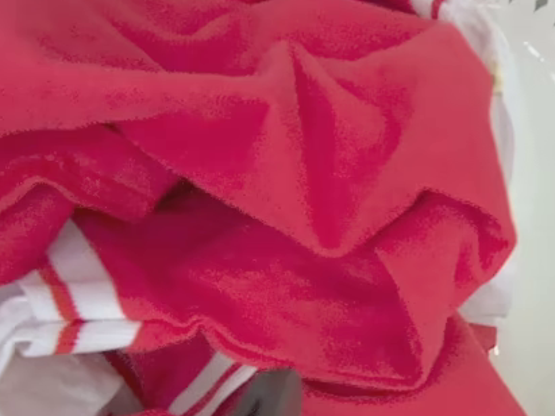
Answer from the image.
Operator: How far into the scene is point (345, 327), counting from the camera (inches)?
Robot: 5.9in
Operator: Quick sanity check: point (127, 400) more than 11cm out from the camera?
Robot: Yes
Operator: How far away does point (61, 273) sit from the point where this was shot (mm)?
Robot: 166mm
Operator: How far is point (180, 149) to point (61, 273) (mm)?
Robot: 44mm
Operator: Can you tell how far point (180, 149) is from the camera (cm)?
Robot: 14.7cm
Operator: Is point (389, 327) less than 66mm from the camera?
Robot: No
